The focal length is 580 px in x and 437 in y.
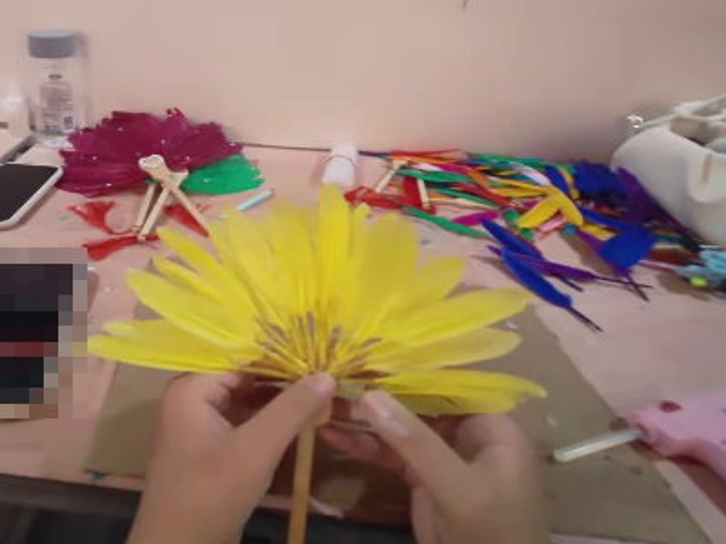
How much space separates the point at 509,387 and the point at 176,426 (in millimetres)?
158

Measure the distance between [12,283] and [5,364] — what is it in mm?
102

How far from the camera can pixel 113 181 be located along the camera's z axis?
0.618 m

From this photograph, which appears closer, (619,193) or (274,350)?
(274,350)

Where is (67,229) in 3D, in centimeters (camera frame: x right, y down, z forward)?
(-28.2, -4.4, 53.2)

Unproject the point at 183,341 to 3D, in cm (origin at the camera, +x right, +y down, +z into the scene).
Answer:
(-9.2, 4.8, 31.5)

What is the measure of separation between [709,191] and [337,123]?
40.3cm

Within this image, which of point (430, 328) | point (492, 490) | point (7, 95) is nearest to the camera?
point (492, 490)

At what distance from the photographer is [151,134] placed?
66.0 centimetres

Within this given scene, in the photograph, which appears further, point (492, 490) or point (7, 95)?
point (7, 95)

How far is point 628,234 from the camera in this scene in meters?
0.692

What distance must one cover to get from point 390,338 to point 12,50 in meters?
0.671

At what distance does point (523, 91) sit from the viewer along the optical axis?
76.4 centimetres

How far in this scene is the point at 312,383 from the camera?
0.321 metres

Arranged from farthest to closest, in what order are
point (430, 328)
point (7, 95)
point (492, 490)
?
1. point (7, 95)
2. point (430, 328)
3. point (492, 490)

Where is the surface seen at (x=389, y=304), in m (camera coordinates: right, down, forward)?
(0.011, 0.019, 0.326)

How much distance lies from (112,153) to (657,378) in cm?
56.5

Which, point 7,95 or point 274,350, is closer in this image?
point 274,350

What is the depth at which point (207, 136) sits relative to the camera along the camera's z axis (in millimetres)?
692

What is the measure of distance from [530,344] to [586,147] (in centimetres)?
46.8

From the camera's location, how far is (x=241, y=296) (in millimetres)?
320

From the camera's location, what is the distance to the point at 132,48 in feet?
2.087

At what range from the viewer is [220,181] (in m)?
0.660
